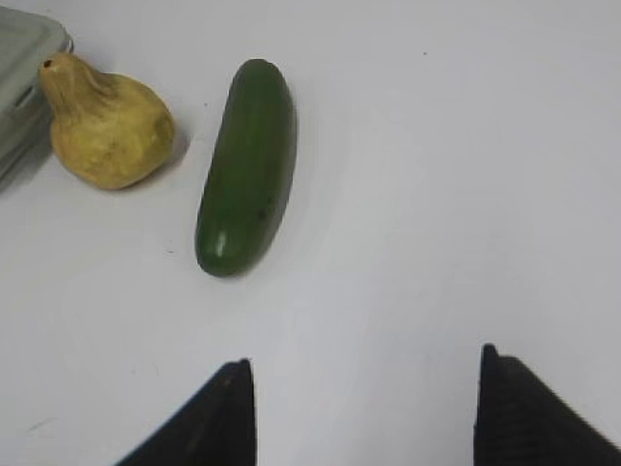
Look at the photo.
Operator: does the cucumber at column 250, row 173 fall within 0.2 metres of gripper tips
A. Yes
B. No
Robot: B.
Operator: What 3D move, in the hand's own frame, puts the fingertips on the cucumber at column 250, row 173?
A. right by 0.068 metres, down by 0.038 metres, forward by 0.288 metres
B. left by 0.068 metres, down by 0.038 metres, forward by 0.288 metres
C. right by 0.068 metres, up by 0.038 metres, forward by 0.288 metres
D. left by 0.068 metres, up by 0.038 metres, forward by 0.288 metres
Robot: B.
